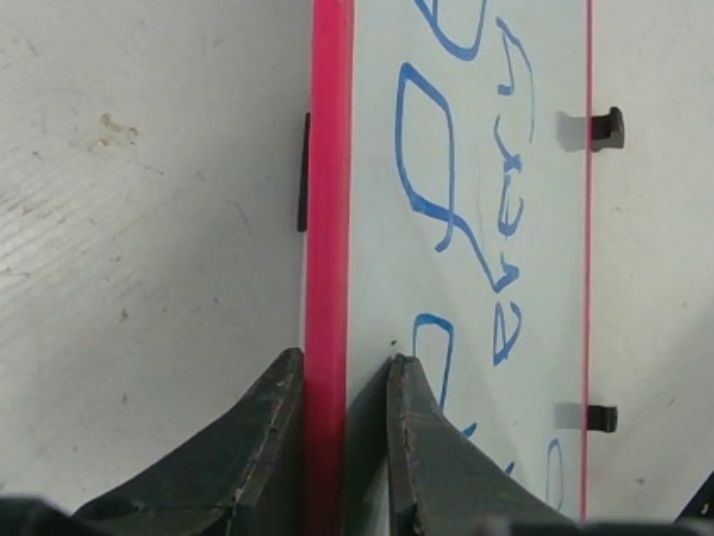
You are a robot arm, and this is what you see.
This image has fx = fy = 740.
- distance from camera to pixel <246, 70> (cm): 32
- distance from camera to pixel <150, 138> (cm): 31
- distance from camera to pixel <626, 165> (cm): 42
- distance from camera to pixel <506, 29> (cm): 23
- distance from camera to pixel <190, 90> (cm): 31
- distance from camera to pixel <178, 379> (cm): 31
